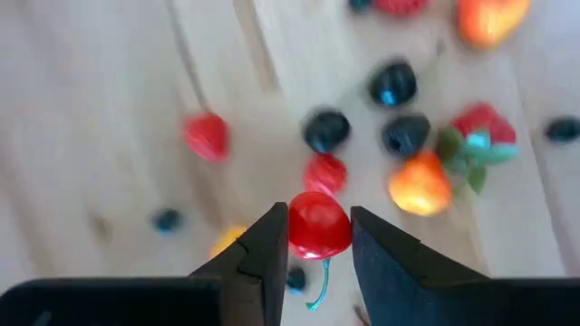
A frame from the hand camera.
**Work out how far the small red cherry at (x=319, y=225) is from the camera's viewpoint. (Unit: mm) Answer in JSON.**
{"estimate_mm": 102}

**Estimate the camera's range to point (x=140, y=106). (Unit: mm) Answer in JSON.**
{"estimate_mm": 167}

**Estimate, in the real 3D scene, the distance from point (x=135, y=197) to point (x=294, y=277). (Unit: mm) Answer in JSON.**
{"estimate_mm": 104}

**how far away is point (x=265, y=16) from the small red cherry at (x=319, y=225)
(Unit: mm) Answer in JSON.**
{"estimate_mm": 124}

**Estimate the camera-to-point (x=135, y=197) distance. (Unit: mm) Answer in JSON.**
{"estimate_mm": 170}

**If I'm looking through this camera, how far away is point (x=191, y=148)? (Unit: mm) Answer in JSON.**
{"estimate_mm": 169}

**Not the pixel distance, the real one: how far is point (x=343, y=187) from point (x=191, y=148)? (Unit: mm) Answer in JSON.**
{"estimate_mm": 91}

